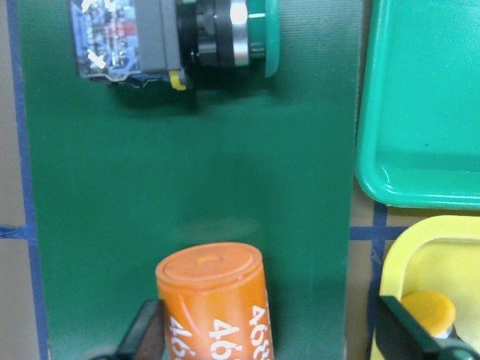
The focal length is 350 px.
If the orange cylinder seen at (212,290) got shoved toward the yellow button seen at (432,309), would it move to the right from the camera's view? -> yes
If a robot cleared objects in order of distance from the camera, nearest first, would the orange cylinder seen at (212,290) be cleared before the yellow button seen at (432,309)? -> yes
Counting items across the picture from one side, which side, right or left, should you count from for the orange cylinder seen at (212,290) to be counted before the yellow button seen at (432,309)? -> left
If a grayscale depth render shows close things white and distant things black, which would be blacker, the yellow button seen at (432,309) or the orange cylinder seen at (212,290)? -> the yellow button
